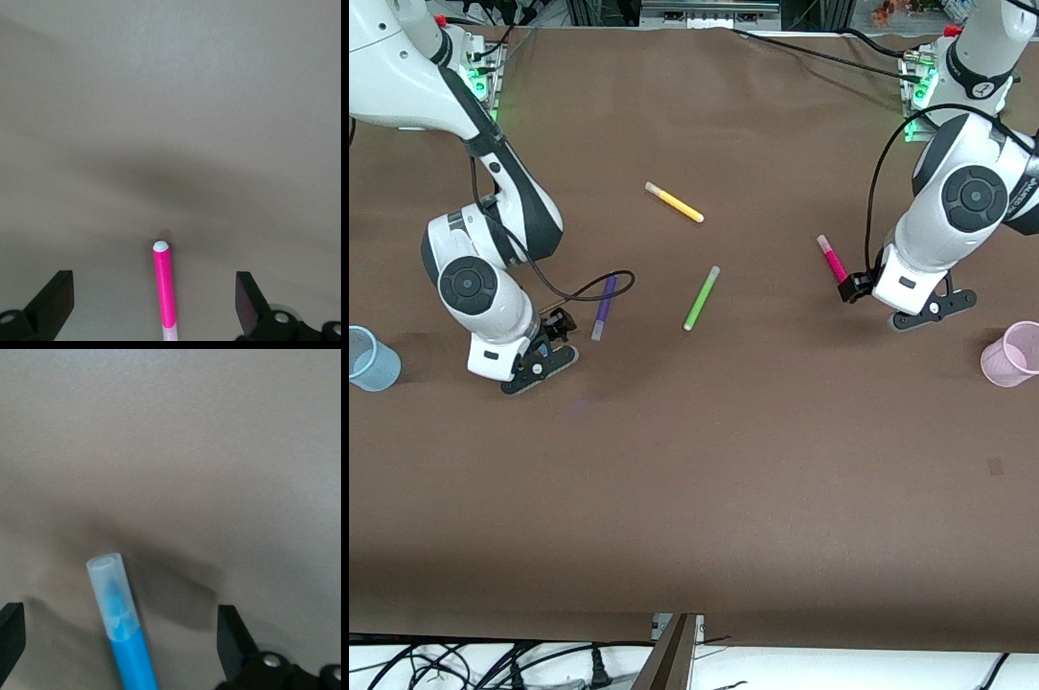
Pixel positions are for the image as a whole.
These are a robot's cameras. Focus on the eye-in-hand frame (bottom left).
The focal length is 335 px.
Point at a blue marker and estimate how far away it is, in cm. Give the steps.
Position in the image: (127, 645)
Edges: (106, 633), (140, 624)
Size in the image = √((140 - 106)² + (633 - 624)²) = 35 px
Actual size ≈ 1.6 cm
Depth = focal length · actual size / size in the image = 335 · 1.6 / 35 = 15.3 cm
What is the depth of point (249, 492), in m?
0.141
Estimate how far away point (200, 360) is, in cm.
13.1
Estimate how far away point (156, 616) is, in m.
0.155
